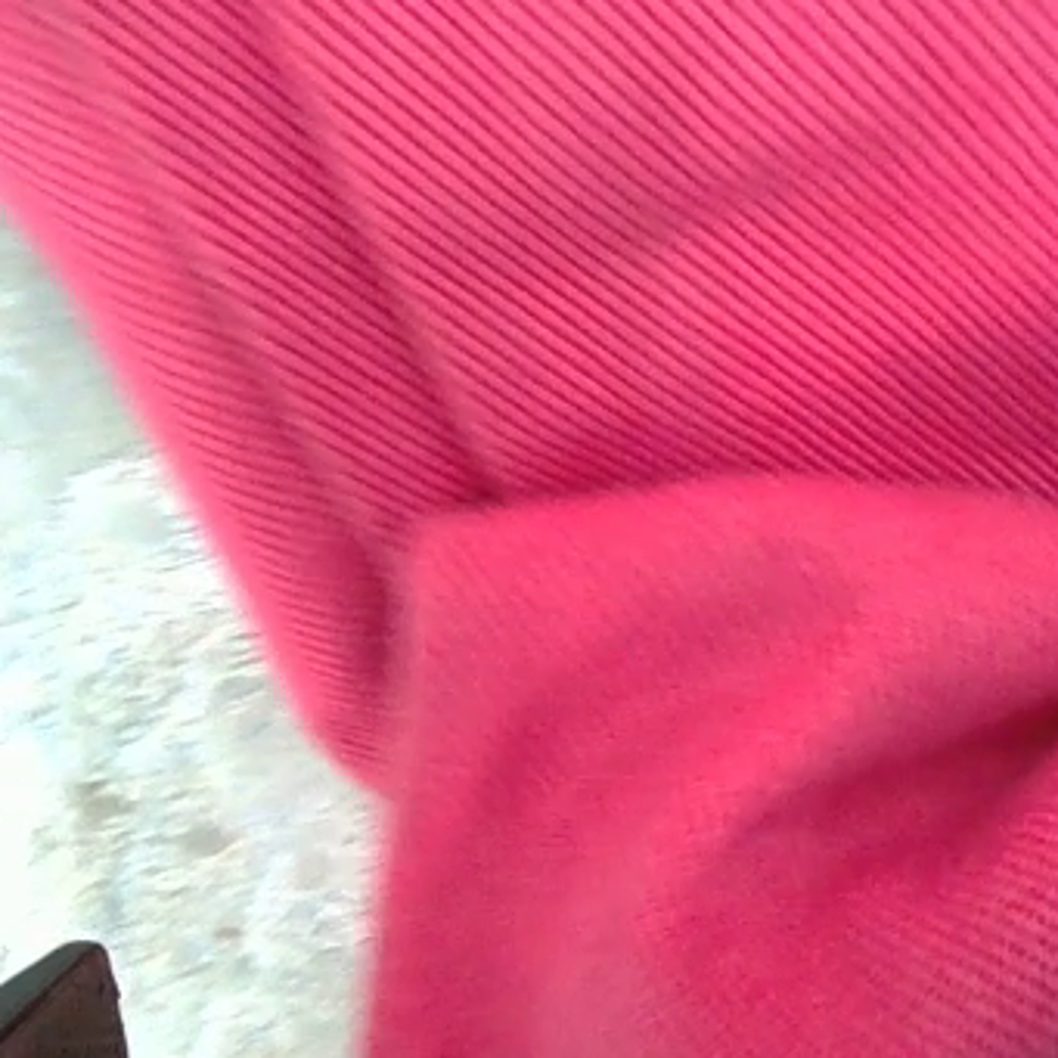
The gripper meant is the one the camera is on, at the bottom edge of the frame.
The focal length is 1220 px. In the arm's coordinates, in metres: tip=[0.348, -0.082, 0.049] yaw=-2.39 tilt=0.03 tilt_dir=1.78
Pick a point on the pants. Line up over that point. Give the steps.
Pants: pixel (826, 767)
Where the gripper would land: (594, 900)
Error right in the picture: about 0.019 m
Error up in the picture: about 0.014 m
Picture right, in the arm's axes = (cos(yaw), sin(yaw)) = (cos(-2.39), sin(-2.39)) = (-0.731, -0.683)
Picture up, in the arm's axes = (-sin(yaw), cos(yaw)) = (0.683, -0.731)
Move = error right * picture right + error up * picture up = 0.019 * (-0.731, -0.683) + 0.014 * (0.683, -0.731) = (-0.004, -0.023) m
New position = tip + move = (0.348, -0.082) + (-0.004, -0.023) = (0.344, -0.105) m
Distance to move = sqrt((-0.004)^2 + (-0.023)^2) = 0.023 m
Lined up already (within 0.02 m)? 0.023 >= 0.02, so no
